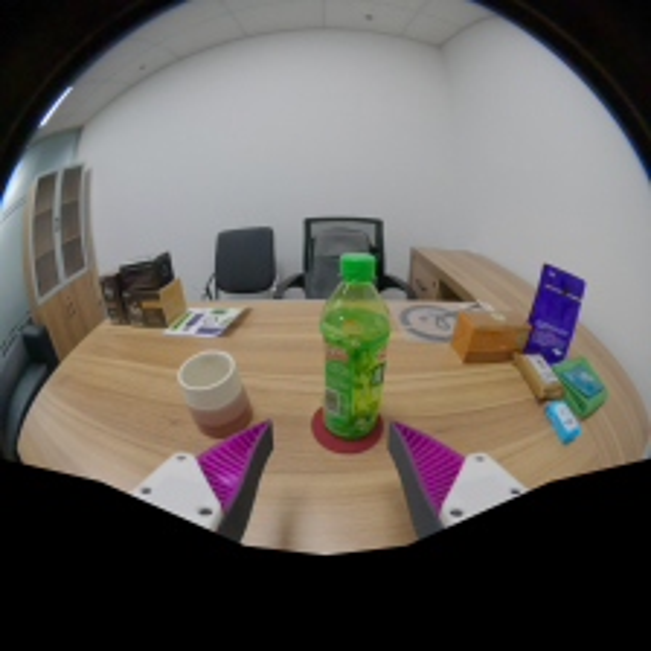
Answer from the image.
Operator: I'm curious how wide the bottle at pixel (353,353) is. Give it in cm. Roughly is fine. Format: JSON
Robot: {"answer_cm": 5}
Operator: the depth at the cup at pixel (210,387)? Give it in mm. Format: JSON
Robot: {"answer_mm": 241}
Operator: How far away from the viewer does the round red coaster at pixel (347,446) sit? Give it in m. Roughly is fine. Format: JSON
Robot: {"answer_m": 0.27}
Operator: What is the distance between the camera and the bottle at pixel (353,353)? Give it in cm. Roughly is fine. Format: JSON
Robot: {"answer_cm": 21}
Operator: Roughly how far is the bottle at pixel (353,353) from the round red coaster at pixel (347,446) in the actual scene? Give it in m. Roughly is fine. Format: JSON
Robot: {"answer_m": 0.13}
